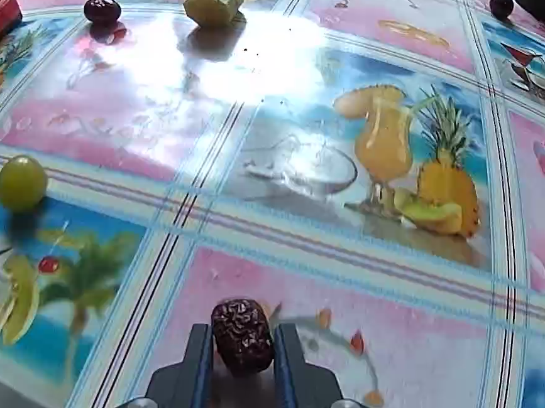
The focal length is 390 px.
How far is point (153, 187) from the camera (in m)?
0.163
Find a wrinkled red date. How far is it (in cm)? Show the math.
Location: (243, 337)
Edge pixels: (233, 298), (251, 374)
Size in the image = sqrt((251 - 233)^2 + (374 - 298)^2) = 78 px
Physical size ≈ 2.5 cm
Distance from the camera = focal length * physical size / size in the image = 390 * 2.5 / 78 = 12.5 cm
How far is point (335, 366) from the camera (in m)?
0.127
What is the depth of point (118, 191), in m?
0.162
